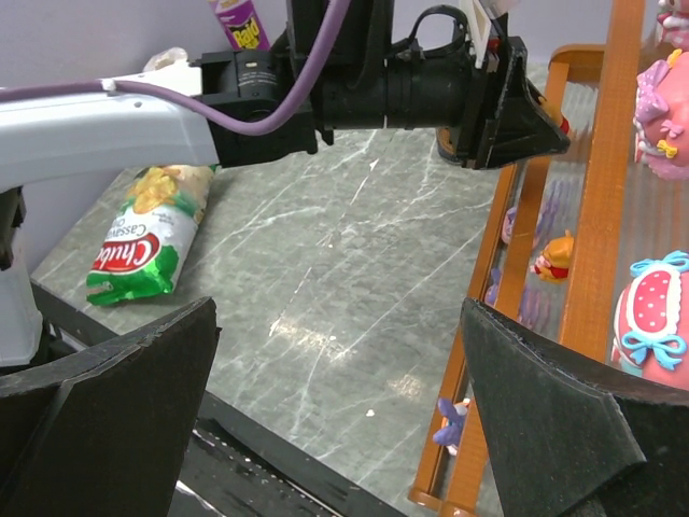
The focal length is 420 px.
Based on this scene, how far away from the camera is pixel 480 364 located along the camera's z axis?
4.93 inches

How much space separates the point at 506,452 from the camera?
104 mm

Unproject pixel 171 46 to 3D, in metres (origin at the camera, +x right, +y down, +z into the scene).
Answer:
(-0.389, -0.450, 0.899)

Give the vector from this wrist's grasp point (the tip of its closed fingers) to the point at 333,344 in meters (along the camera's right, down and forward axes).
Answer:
(-0.020, 0.094, 0.395)

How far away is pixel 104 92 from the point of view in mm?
275

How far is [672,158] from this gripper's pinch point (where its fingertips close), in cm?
18.3

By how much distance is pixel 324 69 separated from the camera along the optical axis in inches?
11.76

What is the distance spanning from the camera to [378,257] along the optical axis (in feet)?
1.948

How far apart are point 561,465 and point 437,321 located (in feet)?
1.497

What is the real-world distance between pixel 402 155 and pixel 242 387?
16.60 inches

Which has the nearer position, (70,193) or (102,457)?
(102,457)

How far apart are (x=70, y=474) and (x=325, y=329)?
0.488 m

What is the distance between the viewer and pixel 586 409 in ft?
0.224

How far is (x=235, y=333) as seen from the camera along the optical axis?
1.932 feet

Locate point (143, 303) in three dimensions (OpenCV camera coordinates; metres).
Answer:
(-0.328, 0.073, 0.658)

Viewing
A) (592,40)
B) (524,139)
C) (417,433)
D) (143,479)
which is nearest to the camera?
(143,479)

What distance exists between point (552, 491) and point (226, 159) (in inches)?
11.27

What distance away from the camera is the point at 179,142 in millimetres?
292

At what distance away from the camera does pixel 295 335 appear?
565 millimetres

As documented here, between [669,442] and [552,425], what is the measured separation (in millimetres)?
30

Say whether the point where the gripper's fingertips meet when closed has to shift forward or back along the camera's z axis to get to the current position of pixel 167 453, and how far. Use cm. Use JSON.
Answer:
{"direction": "back", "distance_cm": 3.9}

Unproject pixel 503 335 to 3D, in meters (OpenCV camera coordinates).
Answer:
(0.038, 0.020, 0.106)

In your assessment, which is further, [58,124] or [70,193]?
[70,193]

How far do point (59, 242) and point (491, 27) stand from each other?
2.725ft

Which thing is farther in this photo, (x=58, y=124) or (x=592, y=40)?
(x=592, y=40)

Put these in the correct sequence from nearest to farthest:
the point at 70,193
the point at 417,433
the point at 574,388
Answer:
1. the point at 574,388
2. the point at 417,433
3. the point at 70,193

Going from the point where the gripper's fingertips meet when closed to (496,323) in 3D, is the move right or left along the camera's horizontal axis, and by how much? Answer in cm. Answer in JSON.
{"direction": "right", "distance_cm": 4.4}
